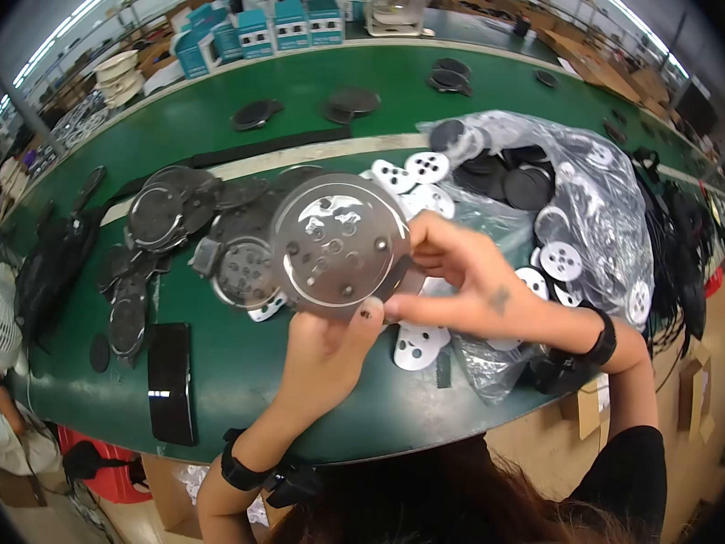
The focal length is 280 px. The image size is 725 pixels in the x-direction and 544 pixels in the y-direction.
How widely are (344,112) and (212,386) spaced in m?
0.449

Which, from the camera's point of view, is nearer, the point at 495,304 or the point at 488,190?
the point at 495,304

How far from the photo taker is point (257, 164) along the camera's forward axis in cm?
38.5

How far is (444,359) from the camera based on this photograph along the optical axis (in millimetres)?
287

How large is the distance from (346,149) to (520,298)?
1.088 ft

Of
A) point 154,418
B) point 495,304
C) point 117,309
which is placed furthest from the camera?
point 117,309

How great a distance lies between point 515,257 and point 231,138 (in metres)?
0.772

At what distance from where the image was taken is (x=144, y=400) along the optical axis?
0.816ft

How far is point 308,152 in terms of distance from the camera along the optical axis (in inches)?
15.39

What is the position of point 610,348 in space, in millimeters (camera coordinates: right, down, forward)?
(234, 70, 176)

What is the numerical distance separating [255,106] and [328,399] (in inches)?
20.02

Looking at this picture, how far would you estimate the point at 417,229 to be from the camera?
0.547 feet

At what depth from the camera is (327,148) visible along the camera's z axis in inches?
15.52

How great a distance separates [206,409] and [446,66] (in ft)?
2.500

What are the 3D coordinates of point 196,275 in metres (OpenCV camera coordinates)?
(-0.215, 0.004, 0.316)

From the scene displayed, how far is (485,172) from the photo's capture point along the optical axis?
35.5cm

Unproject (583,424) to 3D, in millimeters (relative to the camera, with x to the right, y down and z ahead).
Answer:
(747, 507, 603)

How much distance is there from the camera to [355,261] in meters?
0.172

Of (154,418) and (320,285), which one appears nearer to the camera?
(320,285)

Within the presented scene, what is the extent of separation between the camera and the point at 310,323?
175 mm

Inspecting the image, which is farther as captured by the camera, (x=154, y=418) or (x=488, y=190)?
(x=488, y=190)

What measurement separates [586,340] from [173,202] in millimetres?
476

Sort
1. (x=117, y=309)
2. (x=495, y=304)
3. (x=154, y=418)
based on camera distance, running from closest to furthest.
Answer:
(x=495, y=304), (x=154, y=418), (x=117, y=309)
